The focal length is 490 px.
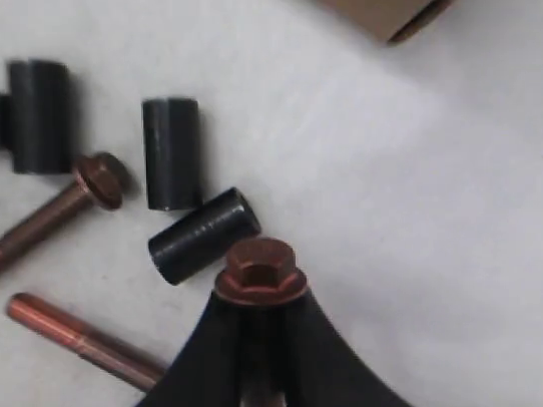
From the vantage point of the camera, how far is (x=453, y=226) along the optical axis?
0.542ft

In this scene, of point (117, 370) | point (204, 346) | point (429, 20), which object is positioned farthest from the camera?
point (117, 370)

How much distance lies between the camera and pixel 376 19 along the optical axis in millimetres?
138

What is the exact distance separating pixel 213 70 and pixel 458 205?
90mm

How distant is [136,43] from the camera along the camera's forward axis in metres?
0.147

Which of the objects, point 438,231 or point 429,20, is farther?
point 438,231

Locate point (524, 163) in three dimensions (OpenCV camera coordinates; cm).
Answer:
(8.1, -1.3, 16.2)

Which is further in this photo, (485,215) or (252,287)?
(485,215)

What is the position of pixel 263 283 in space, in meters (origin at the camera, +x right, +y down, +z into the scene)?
(-0.002, 0.016, 0.098)

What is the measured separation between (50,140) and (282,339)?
0.291 ft

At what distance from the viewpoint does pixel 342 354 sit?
0.284 feet

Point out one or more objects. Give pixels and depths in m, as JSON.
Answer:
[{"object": "bolt", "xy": [261, 275], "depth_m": 0.097}]

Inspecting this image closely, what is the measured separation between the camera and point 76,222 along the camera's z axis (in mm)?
158

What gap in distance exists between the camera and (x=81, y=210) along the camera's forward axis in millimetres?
146

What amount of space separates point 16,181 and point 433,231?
0.444ft

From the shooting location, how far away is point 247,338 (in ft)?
0.326

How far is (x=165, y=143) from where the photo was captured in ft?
0.456

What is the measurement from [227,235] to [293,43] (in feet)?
0.203
